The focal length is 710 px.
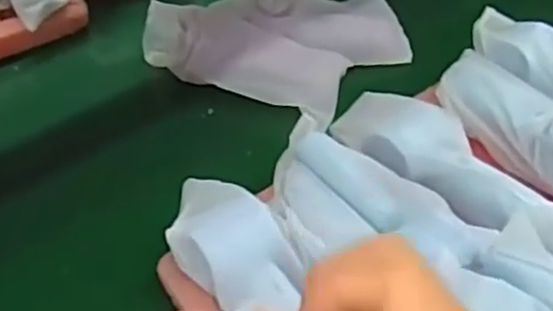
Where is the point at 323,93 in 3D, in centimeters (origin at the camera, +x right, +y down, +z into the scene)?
(4.3, -5.7, 65.0)

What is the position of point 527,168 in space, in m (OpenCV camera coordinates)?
(0.200, 0.010, 0.565)

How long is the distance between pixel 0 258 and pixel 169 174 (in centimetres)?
14.8

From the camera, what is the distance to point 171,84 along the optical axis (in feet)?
2.247

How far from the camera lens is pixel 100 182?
602 millimetres

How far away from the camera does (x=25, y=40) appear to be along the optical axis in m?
0.714

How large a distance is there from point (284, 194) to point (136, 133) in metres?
0.173

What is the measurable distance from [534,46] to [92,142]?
0.399 meters

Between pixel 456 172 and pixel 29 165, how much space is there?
0.348 meters

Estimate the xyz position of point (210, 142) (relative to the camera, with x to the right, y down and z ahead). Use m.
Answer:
(-0.060, -0.013, 0.637)

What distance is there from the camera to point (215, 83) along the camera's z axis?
657 mm

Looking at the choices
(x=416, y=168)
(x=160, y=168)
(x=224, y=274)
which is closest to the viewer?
(x=224, y=274)

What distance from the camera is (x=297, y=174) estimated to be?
54.7 cm

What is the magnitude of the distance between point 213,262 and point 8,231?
0.197 m

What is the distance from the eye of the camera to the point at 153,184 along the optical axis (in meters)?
0.607

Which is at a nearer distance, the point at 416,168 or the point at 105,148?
the point at 416,168

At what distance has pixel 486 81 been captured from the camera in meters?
0.603

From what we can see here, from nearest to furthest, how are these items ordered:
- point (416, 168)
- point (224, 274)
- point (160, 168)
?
point (224, 274) → point (416, 168) → point (160, 168)

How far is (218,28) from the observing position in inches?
26.00

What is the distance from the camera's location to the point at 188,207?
1.642 feet

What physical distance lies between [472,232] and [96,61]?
20.34 inches

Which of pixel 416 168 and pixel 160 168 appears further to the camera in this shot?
pixel 160 168

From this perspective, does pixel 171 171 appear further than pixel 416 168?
Yes
